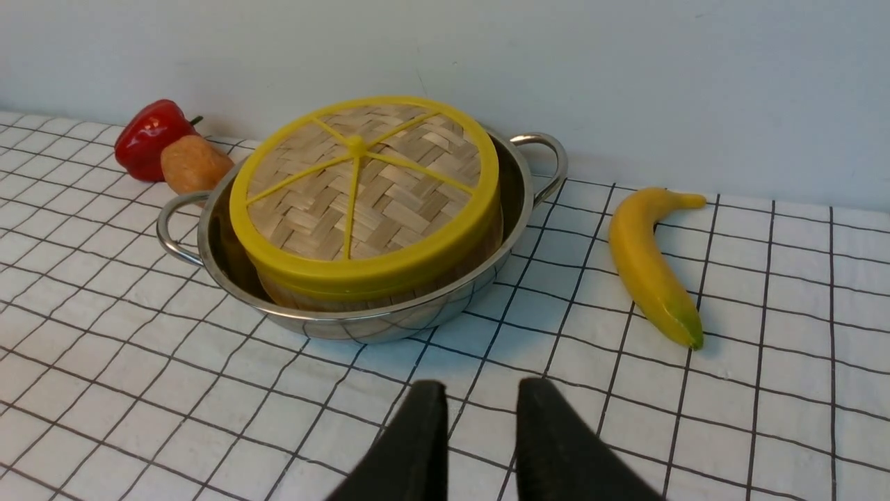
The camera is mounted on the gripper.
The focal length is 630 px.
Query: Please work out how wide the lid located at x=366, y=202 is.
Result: about 0.215 m
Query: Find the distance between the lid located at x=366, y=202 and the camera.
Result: about 0.479 m
